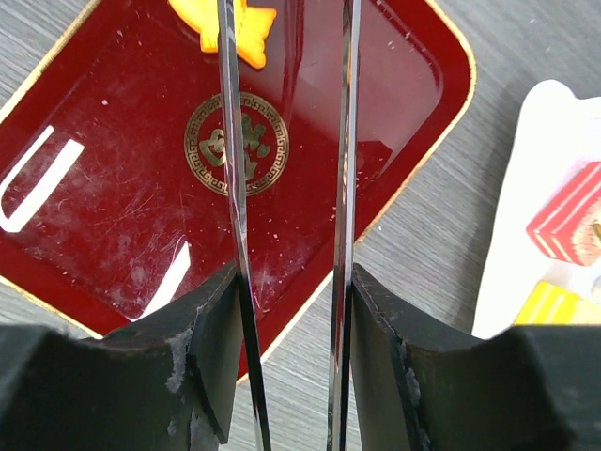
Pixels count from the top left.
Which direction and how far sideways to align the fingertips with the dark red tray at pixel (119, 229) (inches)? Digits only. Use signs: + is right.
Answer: -4
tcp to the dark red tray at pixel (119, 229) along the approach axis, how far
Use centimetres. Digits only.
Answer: 4
